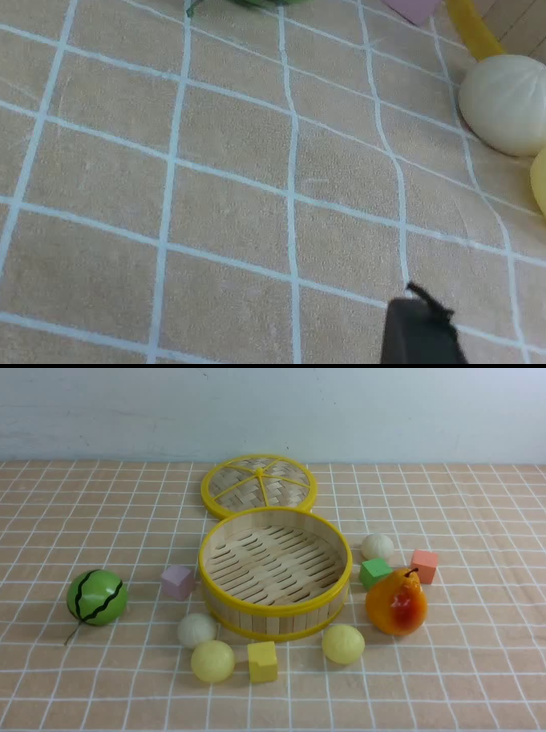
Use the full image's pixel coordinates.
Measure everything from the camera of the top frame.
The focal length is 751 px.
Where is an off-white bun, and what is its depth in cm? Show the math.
Position in the image: (511, 104)
Endpoints: (484, 59), (543, 146)
Apparent span = √((543 − 484)² + (146 − 59)²) = 105 px
True span ≈ 4.9 cm
Distance = focal length × true span ÷ apparent span = 751 × 4.9 ÷ 105 = 35.0 cm
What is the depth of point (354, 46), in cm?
36.9
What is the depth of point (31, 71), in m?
0.266
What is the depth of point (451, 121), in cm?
36.3
